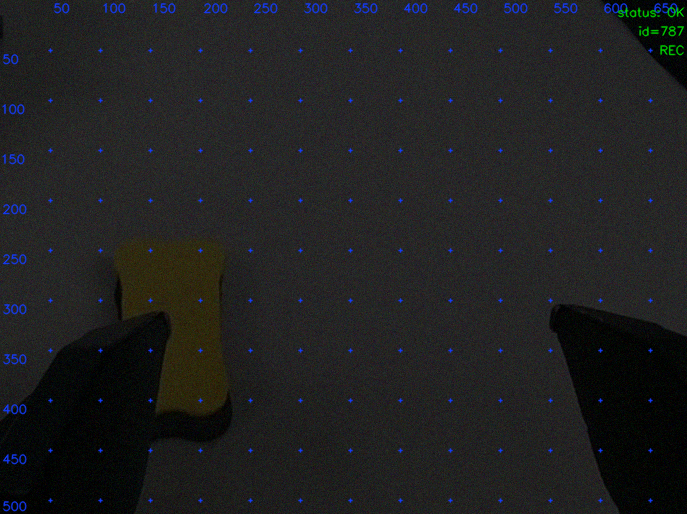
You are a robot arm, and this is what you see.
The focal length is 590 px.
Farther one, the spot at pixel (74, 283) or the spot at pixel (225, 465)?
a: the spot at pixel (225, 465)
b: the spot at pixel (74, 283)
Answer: b
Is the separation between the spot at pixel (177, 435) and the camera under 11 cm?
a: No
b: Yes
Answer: a
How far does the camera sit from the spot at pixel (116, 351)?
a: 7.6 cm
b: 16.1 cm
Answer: a
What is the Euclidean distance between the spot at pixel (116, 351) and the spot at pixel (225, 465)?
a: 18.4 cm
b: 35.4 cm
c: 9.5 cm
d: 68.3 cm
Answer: c
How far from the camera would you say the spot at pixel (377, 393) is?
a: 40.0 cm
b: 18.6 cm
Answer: b
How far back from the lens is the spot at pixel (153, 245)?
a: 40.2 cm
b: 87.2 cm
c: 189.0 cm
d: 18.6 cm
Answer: d
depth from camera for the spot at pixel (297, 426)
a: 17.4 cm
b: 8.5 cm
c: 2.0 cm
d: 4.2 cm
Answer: a
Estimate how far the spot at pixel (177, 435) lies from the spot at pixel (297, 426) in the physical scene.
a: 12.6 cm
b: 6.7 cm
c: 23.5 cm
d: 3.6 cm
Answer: d
